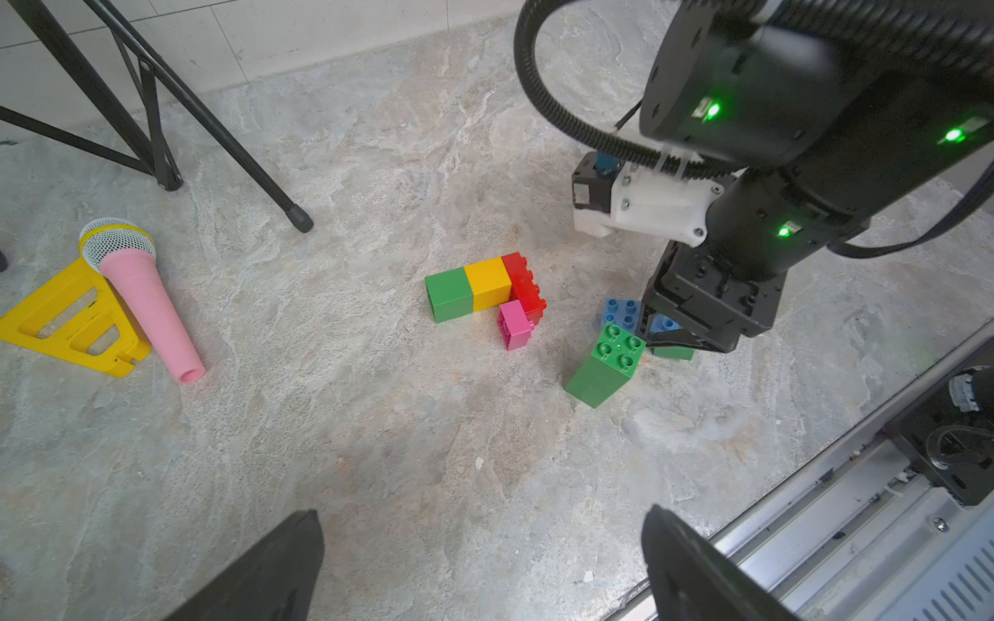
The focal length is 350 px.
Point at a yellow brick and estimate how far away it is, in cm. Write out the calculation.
Pixel: (488, 275)
Endpoints: (483, 261), (494, 305)
Span in pixels = √((494 - 483)² + (305 - 261)²) = 45 px
True span ≈ 4.1 cm
Distance = focal length · true span / span in pixels = 350 · 4.1 / 45 = 31.9 cm
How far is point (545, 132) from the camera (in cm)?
44.8
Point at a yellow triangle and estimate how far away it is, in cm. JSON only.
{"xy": [77, 279], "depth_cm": 32.8}
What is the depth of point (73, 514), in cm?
25.7
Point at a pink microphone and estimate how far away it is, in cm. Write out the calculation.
Pixel: (115, 244)
Endpoints: (96, 220), (199, 357)
Span in pixels = √((199 - 96)² + (357 - 220)²) = 171 px
True span ≈ 15.4 cm
Distance = focal length · true span / span in pixels = 350 · 15.4 / 171 = 31.5 cm
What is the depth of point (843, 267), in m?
0.372
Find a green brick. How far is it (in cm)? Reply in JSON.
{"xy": [609, 367], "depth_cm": 24.4}
